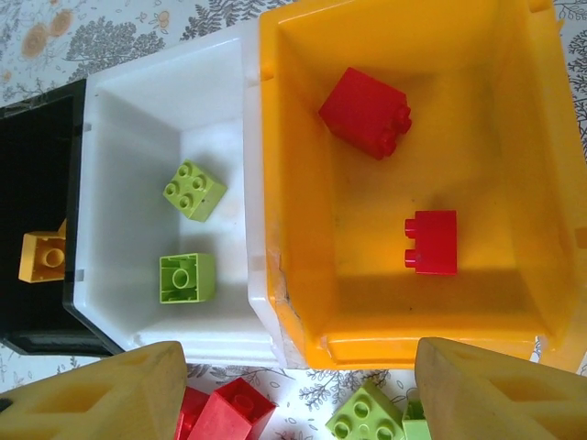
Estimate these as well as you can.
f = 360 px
the orange bin at x=303, y=229 depth: 18 centimetres
pixel x=204, y=277/pixel x=463, y=36 farther from lens: pixel x=204, y=277
deeper object, the white bin at x=138, y=110 vs pixel x=464, y=390: the white bin at x=138, y=110
depth of pixel x=529, y=247: 16 centimetres
pixel x=227, y=408 depth value: 21 centimetres
closer: pixel x=254, y=130 or pixel x=165, y=130: pixel x=254, y=130
the orange bin at x=303, y=229 to the white bin at x=138, y=110 dist: 15 centimetres
pixel x=204, y=277 → pixel x=529, y=247 length: 19 centimetres
